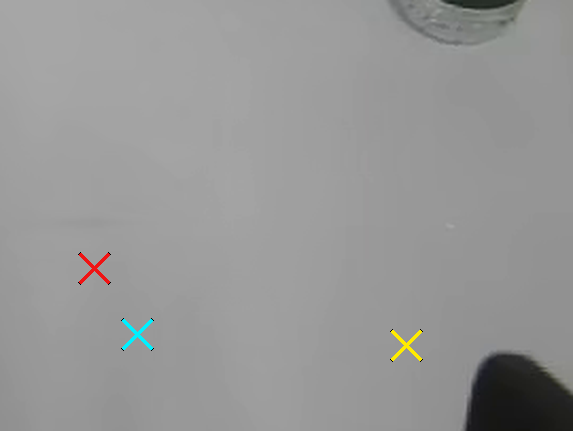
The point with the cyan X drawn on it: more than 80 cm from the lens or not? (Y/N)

N

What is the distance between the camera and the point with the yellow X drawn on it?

Estimated at 38.8 cm.

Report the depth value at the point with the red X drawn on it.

Maybe 38.8 cm.

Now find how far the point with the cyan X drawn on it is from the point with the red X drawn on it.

Roughly 3.2 cm in a straight line.

